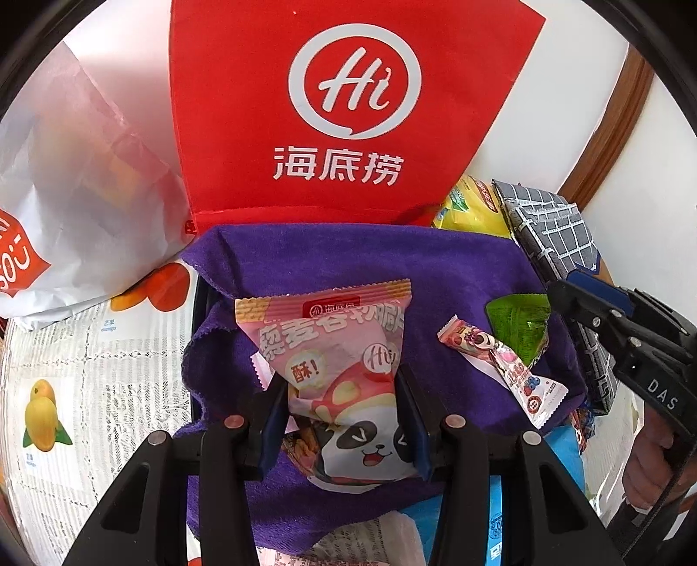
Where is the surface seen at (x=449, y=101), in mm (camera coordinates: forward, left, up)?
(136, -74, 140)

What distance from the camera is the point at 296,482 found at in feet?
0.44

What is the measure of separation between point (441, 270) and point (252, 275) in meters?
0.18

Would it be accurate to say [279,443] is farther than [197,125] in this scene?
No

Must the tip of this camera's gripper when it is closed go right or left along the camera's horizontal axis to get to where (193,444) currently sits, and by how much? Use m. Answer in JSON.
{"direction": "left", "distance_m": 0.049}

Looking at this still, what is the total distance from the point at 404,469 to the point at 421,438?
0.03 meters

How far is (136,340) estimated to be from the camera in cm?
16.1

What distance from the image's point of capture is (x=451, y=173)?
0.644 feet

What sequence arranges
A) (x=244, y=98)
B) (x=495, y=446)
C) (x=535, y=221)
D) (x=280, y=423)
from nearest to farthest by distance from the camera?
(x=495, y=446) → (x=280, y=423) → (x=244, y=98) → (x=535, y=221)

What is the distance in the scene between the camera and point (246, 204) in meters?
0.19

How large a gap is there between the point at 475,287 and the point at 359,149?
18.1 centimetres

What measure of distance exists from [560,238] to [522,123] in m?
0.20

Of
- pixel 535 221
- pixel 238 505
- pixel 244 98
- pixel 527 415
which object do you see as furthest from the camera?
pixel 535 221

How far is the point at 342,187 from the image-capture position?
0.634ft

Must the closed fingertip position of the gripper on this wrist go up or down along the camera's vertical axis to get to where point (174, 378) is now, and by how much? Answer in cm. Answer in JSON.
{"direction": "down", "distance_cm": 1.9}

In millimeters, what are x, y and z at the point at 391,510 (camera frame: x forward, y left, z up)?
(111, -26, -112)

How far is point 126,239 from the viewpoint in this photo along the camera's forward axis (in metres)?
0.15

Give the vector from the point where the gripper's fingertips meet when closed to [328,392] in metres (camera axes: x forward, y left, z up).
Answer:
(-0.038, 0.005, 0.002)

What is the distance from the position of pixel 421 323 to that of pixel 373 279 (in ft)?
0.19

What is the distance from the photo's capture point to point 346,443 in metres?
0.09

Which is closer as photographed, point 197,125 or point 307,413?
point 307,413

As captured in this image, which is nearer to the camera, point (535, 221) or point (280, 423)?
point (280, 423)

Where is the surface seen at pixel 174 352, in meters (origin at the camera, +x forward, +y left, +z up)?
(0.167, 0.125, -0.037)

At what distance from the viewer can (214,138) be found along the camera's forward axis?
0.433 feet

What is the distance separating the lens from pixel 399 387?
0.326 ft

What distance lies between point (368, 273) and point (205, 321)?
0.466 feet

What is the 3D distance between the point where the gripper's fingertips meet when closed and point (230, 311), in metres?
0.09
